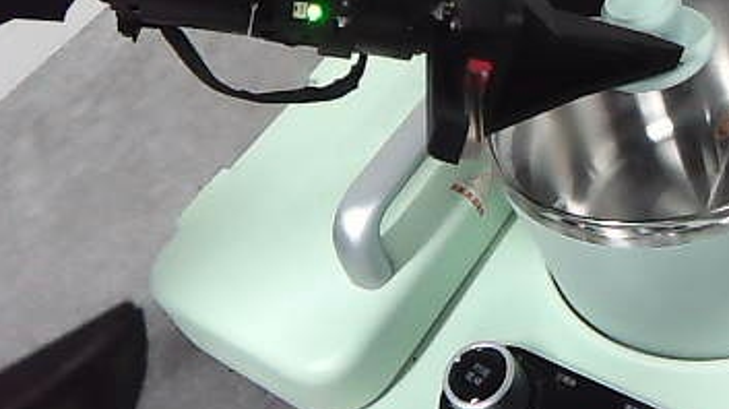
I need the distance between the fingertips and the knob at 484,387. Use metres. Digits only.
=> 0.285
